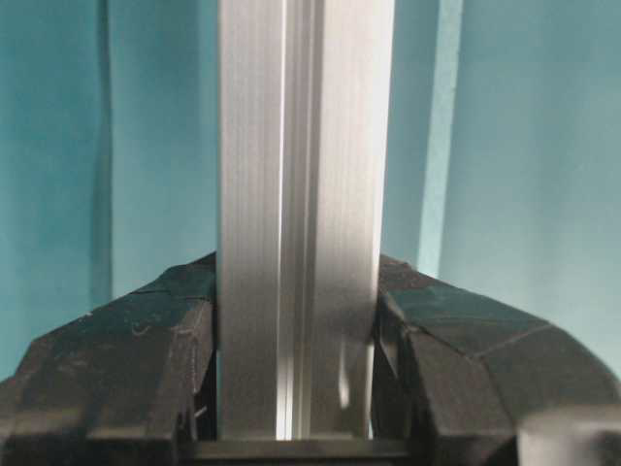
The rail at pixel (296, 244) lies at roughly 11.3 cm from the camera.
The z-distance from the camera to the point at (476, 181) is 35.0 cm.
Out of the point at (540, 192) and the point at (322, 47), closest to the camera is the point at (322, 47).
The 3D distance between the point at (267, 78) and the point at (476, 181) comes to 26.7 cm.
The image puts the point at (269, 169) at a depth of 10.8 cm.
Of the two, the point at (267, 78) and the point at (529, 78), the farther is the point at (529, 78).
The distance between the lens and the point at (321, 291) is 11.1 cm.
